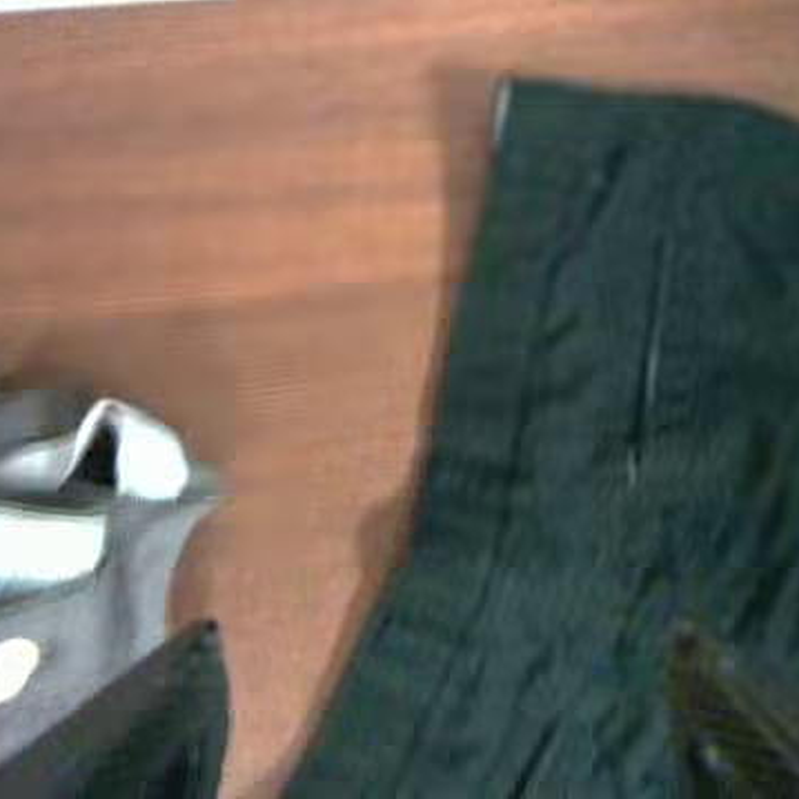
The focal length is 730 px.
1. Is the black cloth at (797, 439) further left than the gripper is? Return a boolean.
false
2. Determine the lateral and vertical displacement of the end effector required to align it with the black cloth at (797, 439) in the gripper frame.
right by 17.8 cm, down by 10.9 cm
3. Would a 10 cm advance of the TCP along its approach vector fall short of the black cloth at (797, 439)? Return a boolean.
true
